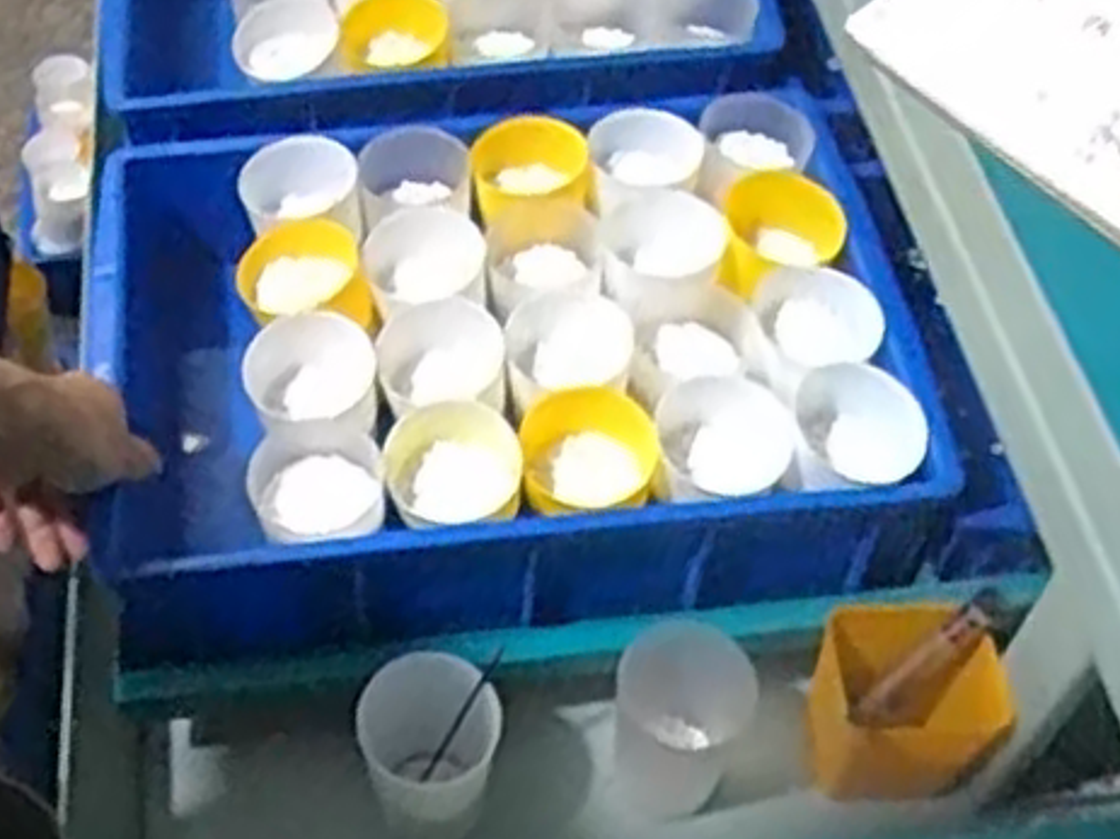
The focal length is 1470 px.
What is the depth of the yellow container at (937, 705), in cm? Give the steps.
Opposite edges: (806, 701), (1014, 701)
Actual span ~ 10.0 cm
Span in pixels = 1014 - 806 = 208 px
Depth = focal length * actual span / span in pixels = 1470 * 10.0 / 208 = 70.7 cm
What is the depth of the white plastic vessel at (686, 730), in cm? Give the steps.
Opposite edges: (684, 618), (684, 816)
Actual span ~ 9.7 cm
Span in pixels = 816 - 618 = 198 px
Depth = focal length * actual span / span in pixels = 1470 * 9.7 / 198 = 72.0 cm
